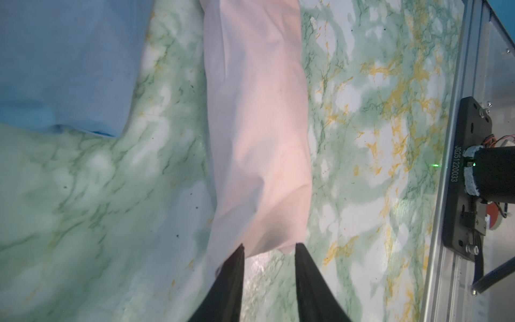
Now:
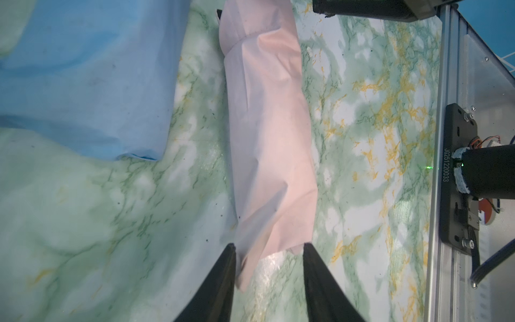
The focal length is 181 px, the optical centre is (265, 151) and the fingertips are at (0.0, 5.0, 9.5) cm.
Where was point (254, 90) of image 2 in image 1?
[234, 52]
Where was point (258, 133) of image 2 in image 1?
[236, 109]
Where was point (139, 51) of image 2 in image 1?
out of view
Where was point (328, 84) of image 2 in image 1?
[332, 64]
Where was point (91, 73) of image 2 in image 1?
out of view
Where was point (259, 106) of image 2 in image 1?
[239, 73]
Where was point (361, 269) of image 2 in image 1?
[356, 272]
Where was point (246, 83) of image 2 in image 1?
[224, 44]
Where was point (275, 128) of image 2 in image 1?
[260, 104]
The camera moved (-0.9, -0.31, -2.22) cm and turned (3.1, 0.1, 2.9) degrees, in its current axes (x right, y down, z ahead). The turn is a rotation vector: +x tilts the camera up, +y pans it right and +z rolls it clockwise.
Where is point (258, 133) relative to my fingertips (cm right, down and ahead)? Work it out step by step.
Match in image 1: (236, 109)
Lens distortion: small
Without the rotation = (236, 109) rotated by (-3.1, -0.1, -2.9) degrees = (234, 121)
Parallax in x = 234 − 258 = -24 px
Pixels from centre = 234 − 265 = -31 px
Depth = (focal length × move right − pixels from centre × move ahead) / parallax = (181 × (-0.9) − (-31) × (-2.22)) / (-24) = (-162.9 − 68.82) / (-24) = -231.72 / (-24) = 9.7 cm
Right of the camera = (x − centre x) × depth / focal length = (258 − 265) × 9.7 / 181 = -0.4 cm
Down from the camera = (y − centre y) × depth / focal length = (133 − 151) × 9.7 / 181 = -1.0 cm
Offset = (right, down, depth) − fingertips = (-0.4, -1.0, 9.7) − (0.0, 5.0, 9.5) = (-0.4, -6.0, 0.2) cm
Between the fingers? no
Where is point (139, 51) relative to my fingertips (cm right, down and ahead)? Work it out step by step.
Match in image 1: out of view, so can't triangulate
Depth by eye ≈ 9.1 cm
Right of the camera ≈ -6.4 cm
Down from the camera ≈ -4.7 cm
Offset = (right, down, depth) − fingertips = (-6.4, -4.7, 9.1) − (0.0, 5.0, 9.5) = (-6.4, -9.7, -0.4) cm
Between the fingers? no
